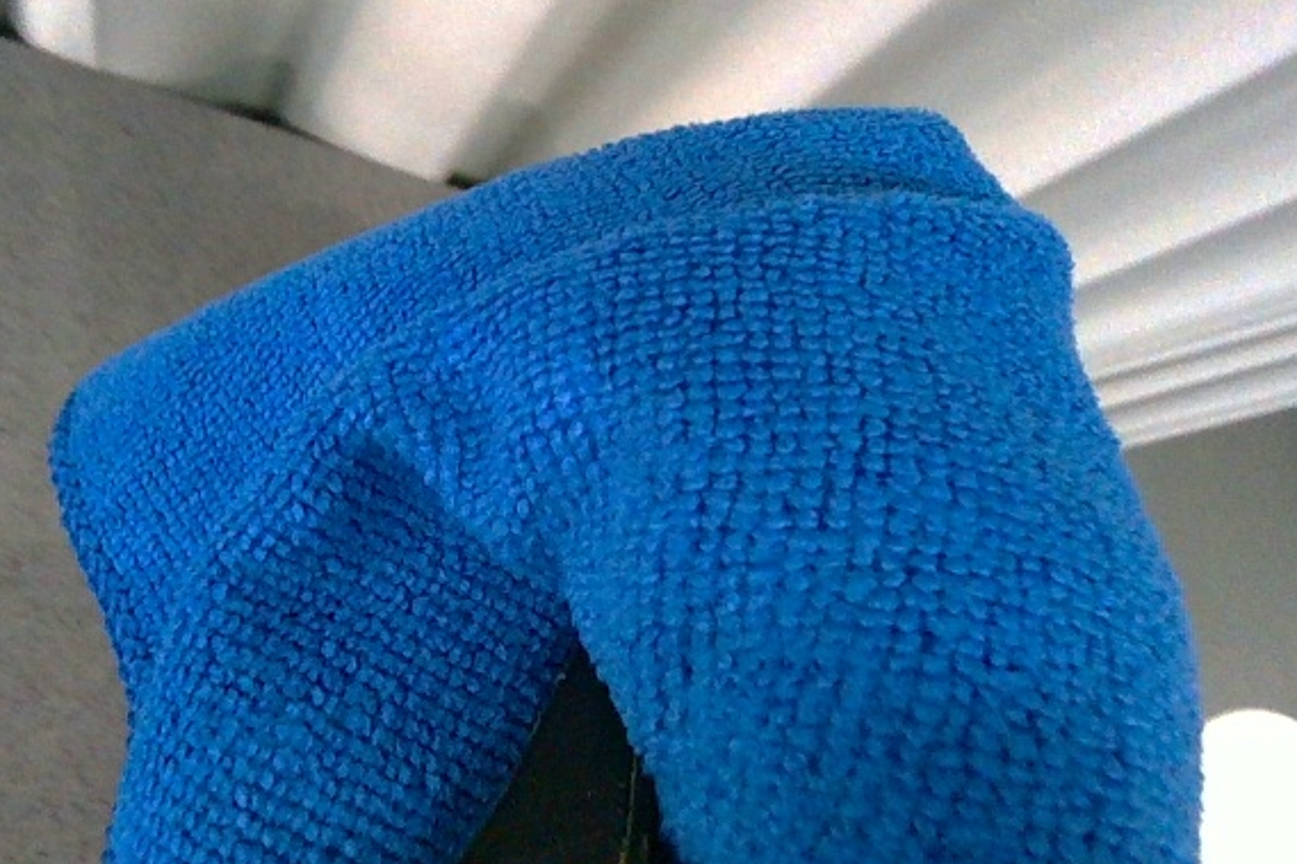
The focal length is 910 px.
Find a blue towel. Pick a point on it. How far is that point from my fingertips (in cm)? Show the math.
Where the fingertips would meet: at (644, 596), depth ≈ 10.0 cm
Blue towel: at (757, 518), depth ≈ 6.9 cm
Forward = object depth − fingertip depth = 6.9 − 10.0 = -3.1 cm
Right of the fingertips ≈ 0.6 cm
Down from the fingertips ≈ -1.3 cm
Distance = √(forward² + right² + down²) = √((-3.1)² + 0.6² + (-1.3)²) = 3.4 cm
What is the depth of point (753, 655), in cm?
6.6
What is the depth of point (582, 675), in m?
0.08
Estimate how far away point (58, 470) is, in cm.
11.9
